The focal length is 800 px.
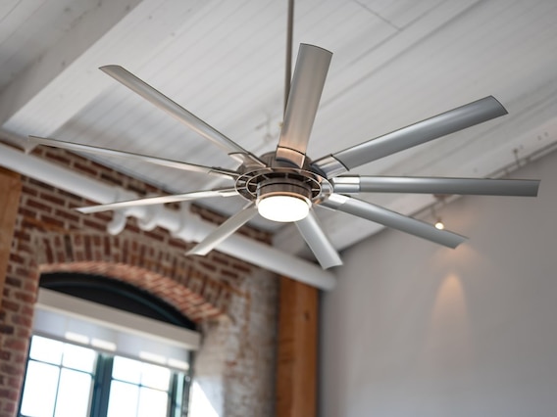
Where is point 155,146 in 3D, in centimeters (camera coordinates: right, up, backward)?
(-72, 36, -466)

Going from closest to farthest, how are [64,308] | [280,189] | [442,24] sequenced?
[280,189] → [442,24] → [64,308]

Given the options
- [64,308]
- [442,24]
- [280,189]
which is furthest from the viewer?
[64,308]

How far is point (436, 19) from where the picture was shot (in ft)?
12.2

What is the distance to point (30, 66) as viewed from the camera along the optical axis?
4045mm

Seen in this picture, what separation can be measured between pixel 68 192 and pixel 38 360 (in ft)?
3.18

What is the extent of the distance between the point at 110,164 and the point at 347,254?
1689 millimetres

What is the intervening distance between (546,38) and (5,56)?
106 inches

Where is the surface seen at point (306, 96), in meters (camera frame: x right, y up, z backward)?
(0.08, 0.34, -2.38)

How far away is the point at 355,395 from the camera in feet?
16.2

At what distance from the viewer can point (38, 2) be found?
11.9ft

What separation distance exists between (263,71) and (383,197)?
4.30ft

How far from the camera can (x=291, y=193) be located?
8.53 feet

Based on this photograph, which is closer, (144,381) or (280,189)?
(280,189)

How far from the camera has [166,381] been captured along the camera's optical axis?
504 centimetres

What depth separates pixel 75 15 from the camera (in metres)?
3.71

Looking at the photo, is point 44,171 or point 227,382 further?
point 227,382

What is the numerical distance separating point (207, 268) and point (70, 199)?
3.34 ft

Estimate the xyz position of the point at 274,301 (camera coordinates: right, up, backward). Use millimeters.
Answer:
(-30, -641, -5461)

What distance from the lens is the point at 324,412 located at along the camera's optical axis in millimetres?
5099

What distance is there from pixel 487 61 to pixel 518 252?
1.07m

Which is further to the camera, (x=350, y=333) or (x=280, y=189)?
(x=350, y=333)

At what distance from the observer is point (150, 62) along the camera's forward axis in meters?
3.95
